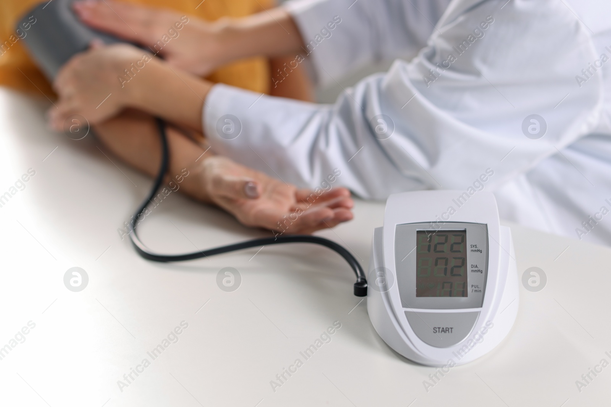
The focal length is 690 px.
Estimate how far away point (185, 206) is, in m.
0.81
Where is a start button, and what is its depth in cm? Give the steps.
Location: (442, 326)
Edge pixels: (410, 325), (473, 326)
Apparent span = √((473 - 410)² + (326 - 325)²) = 63 px
Physical span ≈ 4.9 cm
Depth = focal length × physical span / apparent span = 690 × 4.9 / 63 = 53.7 cm
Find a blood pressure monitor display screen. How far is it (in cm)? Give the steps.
Location: (441, 263)
Edge pixels: (441, 229), (441, 296)
Apparent span = 296 - 229 = 67 px
Physical span ≈ 5.4 cm
Depth = focal length × physical span / apparent span = 690 × 5.4 / 67 = 55.6 cm
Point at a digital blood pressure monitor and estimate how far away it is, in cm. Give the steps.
Location: (442, 277)
Edge pixels: (440, 190), (443, 365)
Apparent span = √((443 - 440)² + (365 - 190)²) = 175 px
Physical span ≈ 14.1 cm
Depth = focal length × physical span / apparent span = 690 × 14.1 / 175 = 55.6 cm
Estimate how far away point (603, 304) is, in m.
0.58
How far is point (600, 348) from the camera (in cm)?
54.0
